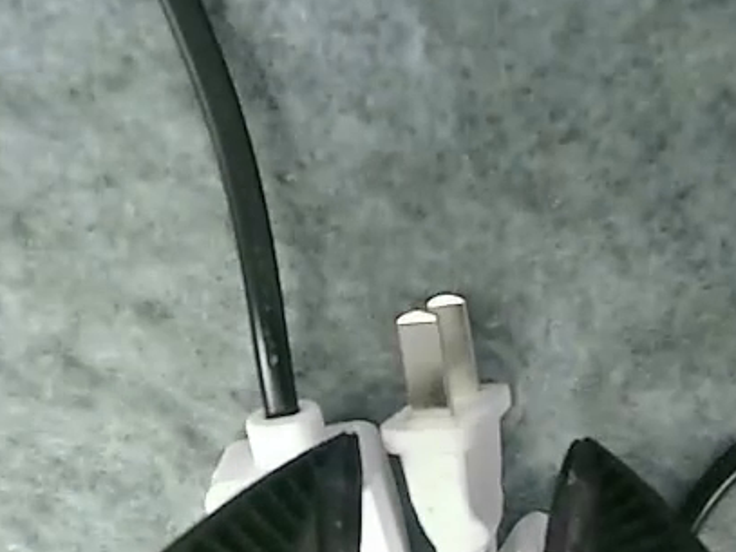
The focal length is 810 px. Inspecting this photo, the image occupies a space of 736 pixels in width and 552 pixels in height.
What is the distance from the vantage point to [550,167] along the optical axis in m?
0.12

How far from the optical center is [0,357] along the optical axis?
144mm

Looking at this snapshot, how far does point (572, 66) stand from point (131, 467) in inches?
4.00

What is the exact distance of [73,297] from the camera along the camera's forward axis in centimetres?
14.0

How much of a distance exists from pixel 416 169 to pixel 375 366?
3.4 cm

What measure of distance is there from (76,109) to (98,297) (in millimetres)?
30

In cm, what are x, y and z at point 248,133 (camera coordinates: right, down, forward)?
(-1.8, -2.1, 12.6)

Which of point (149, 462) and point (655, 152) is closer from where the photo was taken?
point (655, 152)

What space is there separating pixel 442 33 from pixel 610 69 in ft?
0.08

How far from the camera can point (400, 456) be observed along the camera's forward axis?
129 mm

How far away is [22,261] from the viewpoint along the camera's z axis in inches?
5.47

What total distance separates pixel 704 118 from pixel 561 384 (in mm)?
48

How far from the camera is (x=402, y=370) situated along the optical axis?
138mm

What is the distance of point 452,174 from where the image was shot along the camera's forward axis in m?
0.13

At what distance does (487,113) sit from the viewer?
0.12 m

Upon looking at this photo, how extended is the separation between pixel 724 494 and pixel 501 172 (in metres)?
0.07

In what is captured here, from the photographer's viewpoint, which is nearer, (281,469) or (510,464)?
(281,469)

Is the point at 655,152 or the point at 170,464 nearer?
the point at 655,152

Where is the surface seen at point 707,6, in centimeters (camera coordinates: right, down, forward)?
(4.8, -3.8, 11.6)

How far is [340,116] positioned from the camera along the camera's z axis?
4.98 inches

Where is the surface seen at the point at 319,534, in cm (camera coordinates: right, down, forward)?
(-0.7, 3.6, 11.3)
